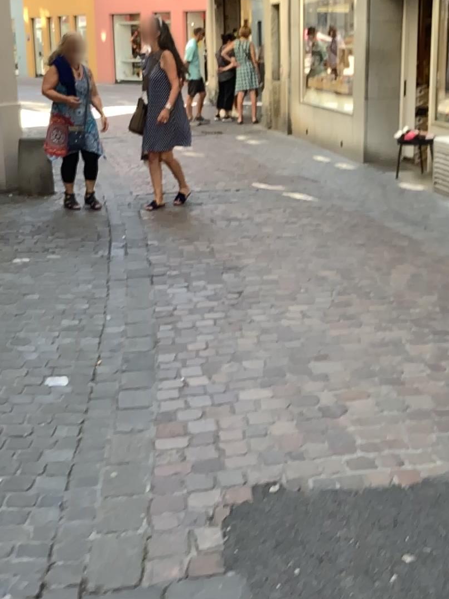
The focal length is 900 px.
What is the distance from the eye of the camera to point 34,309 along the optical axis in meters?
4.82

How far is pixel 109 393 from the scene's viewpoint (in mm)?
3706

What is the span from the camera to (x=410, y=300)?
4.84m

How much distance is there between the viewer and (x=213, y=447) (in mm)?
3159

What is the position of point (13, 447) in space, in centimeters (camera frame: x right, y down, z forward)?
(-73, 51, 322)

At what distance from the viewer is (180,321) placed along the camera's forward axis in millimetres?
4585

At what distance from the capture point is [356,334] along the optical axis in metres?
4.31

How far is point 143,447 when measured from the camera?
3.19 meters

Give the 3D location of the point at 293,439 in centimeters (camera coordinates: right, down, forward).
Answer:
(24, 49, 320)

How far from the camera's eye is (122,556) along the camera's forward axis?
8.36 feet

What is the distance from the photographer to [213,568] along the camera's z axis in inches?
96.9
